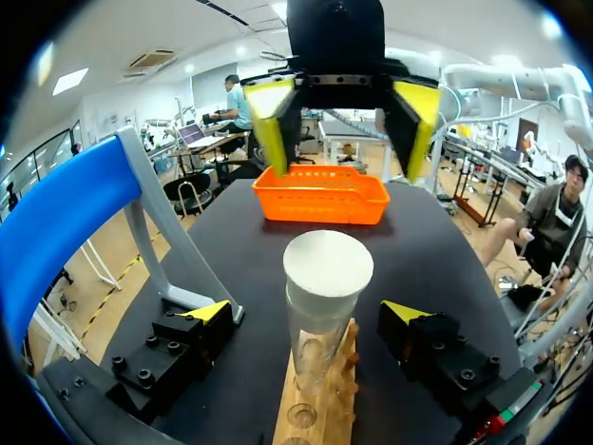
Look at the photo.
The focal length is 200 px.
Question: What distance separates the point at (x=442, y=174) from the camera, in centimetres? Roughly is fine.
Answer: 293 cm

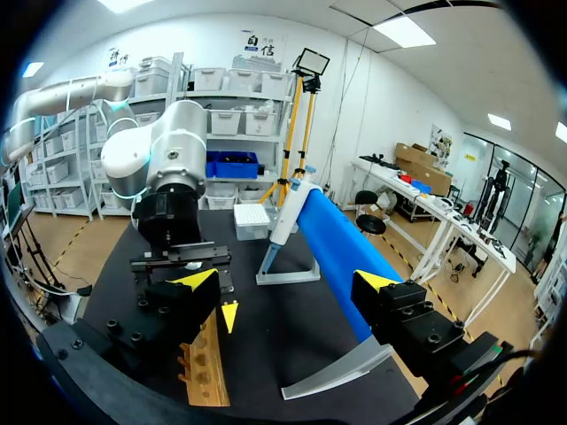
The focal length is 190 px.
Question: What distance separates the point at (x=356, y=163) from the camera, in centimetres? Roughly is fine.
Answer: 226 cm

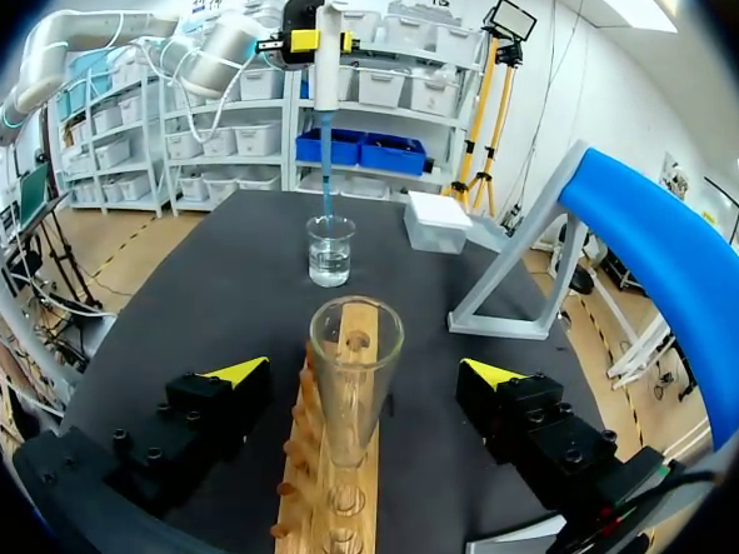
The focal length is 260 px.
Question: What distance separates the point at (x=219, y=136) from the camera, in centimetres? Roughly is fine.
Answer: 150 cm

